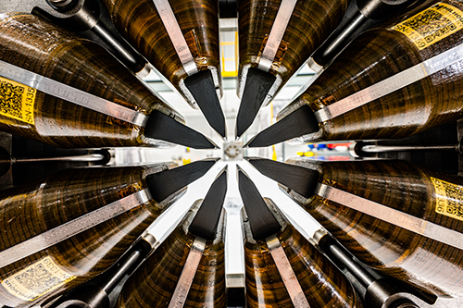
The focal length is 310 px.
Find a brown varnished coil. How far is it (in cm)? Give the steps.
Position in the image: (304, 268)
Edges: (244, 254), (361, 304)
Size in the image = sqrt((361 - 244)^2 + (304 - 254)^2) = 127 px
Real size: about 10.1 cm
Distance from the camera = focal length * real size / size in the image = 310 * 10.1 / 127 = 24.7 cm
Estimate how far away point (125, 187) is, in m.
0.238
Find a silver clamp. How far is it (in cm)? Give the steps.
Position in the image: (287, 273)
Edges: (269, 236), (303, 307)
Size in the image = sqrt((303 - 269)^2 + (307 - 236)^2) = 79 px
Real size: about 6.1 cm
Distance from the camera = focal length * real size / size in the image = 310 * 6.1 / 79 = 23.9 cm
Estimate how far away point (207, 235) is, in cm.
26.0
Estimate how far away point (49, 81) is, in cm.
20.1
